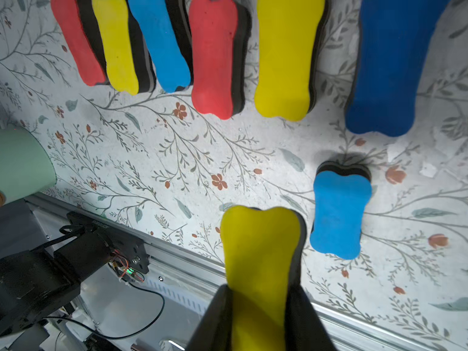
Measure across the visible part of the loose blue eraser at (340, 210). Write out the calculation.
Real size ≈ 3.4 cm
Endpoints: (315, 208), (363, 212)
Size in pixels = √((363 - 315)² + (212 - 208)²) = 48 px
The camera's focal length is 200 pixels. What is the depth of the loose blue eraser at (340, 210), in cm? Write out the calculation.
Distance from the camera = focal length × real size / size in pixels = 200 × 3.4 / 48 = 14.2 cm
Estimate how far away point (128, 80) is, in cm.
18.2
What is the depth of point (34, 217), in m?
0.505
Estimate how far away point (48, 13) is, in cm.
21.6
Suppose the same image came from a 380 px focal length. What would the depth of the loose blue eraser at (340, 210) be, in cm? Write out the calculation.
Distance from the camera = focal length × real size / size in pixels = 380 × 3.4 / 48 = 26.9 cm
